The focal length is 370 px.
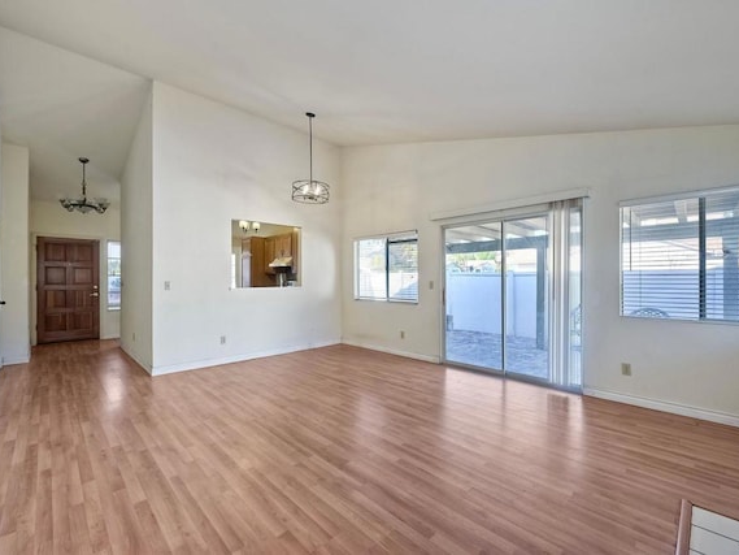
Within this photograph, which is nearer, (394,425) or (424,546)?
(424,546)

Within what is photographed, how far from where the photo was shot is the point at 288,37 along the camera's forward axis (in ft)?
10.3

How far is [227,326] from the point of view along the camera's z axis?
5382mm

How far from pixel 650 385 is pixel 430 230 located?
125 inches

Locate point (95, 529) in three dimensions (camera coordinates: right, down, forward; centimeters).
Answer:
(-136, 125, 182)

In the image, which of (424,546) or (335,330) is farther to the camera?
(335,330)

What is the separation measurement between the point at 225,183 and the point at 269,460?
4147mm

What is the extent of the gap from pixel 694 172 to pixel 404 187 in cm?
352

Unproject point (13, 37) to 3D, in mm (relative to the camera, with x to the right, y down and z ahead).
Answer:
(-3603, -2432, 3706)

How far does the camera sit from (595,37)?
217 cm

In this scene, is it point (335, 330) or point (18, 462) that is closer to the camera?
point (18, 462)

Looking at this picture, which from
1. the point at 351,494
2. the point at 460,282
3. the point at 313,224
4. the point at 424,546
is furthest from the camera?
the point at 313,224

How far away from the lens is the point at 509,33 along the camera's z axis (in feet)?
7.71

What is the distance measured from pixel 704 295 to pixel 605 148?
167 cm

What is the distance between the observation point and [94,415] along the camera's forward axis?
3.37 m

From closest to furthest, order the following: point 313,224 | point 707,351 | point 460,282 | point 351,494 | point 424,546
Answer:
point 424,546 → point 351,494 → point 707,351 → point 460,282 → point 313,224

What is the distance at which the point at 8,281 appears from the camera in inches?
223

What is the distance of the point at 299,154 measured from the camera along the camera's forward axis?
247 inches

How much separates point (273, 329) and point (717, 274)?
5.43m

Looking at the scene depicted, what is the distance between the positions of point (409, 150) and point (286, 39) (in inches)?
115

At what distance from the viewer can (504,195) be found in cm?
463

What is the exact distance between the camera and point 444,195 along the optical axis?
209 inches

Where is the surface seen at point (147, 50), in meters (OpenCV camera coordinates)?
(-2.32, -2.38, 3.83)
